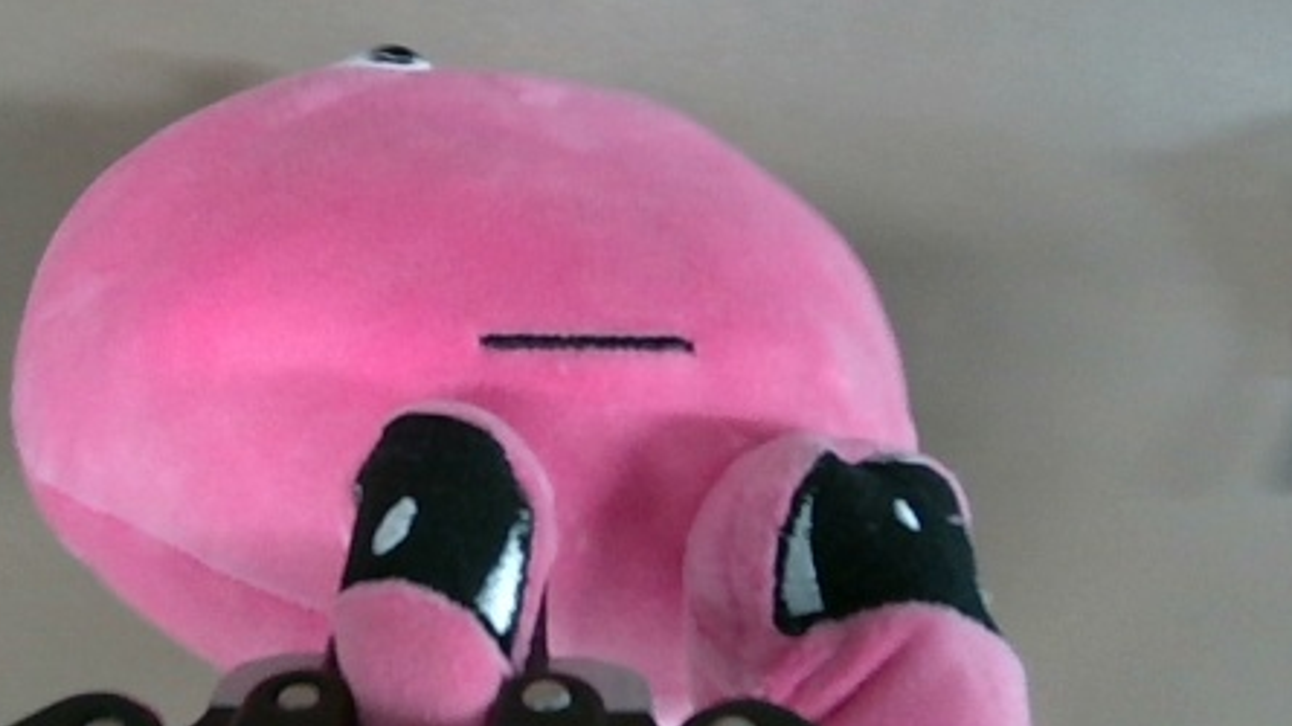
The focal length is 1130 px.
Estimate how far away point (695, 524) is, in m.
0.177
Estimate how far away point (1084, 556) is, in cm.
75.8
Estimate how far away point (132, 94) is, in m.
0.491
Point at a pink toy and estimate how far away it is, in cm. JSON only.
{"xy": [495, 303], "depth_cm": 19.8}
